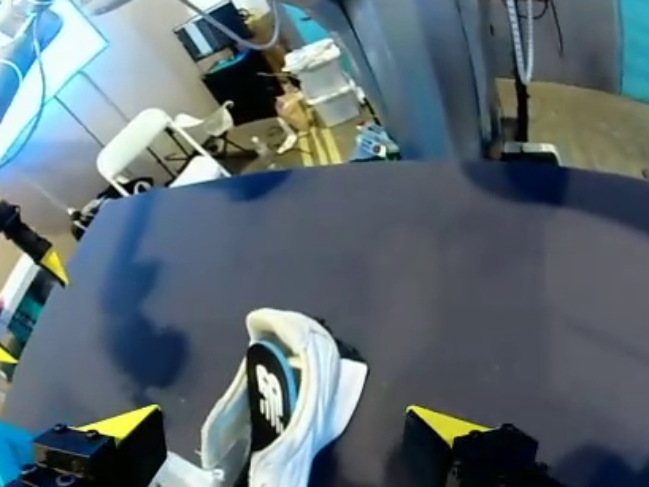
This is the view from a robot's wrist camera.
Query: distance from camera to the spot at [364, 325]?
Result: The depth is 340 millimetres.
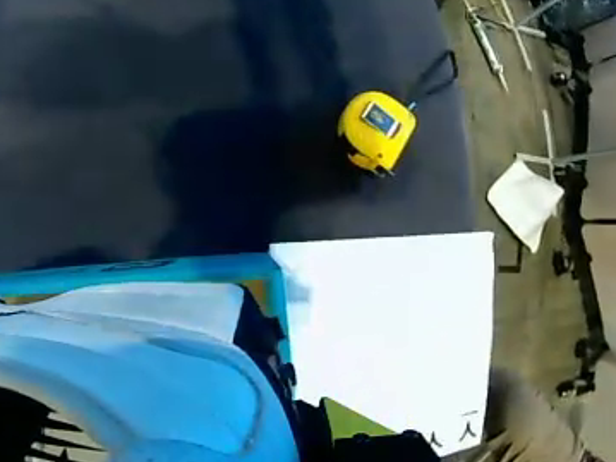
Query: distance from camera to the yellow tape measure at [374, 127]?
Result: The depth is 317 millimetres.
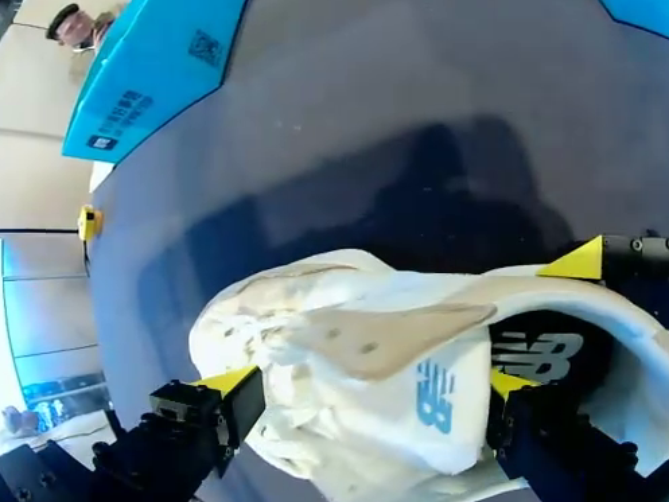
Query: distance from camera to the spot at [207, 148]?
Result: The depth is 272 millimetres.
